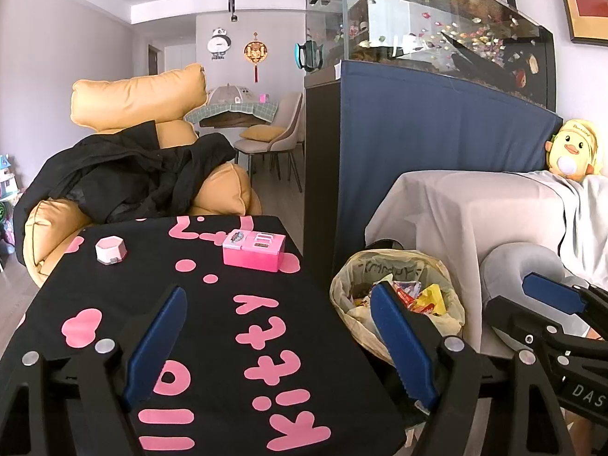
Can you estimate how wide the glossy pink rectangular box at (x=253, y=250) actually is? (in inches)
It measures about 3 in.
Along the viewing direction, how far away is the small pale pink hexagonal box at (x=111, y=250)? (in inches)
Approximately 20 in.
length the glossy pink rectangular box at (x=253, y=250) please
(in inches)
I'd put the glossy pink rectangular box at (x=253, y=250) at 5 in.
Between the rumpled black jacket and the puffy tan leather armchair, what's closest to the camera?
The rumpled black jacket is closer to the camera.
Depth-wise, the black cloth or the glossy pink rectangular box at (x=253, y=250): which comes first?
Closer: the black cloth
